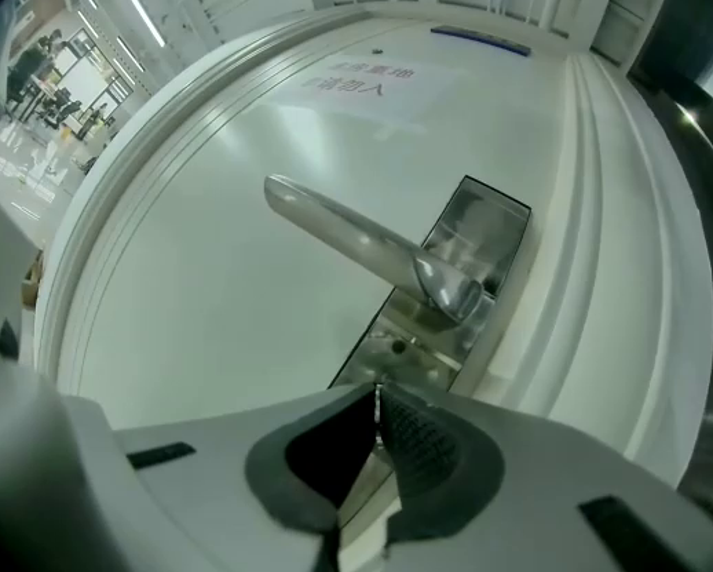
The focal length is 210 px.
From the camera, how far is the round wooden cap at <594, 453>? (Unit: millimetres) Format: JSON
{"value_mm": null}
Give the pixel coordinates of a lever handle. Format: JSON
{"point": [353, 240]}
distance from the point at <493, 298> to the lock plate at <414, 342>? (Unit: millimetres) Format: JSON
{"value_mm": 62}
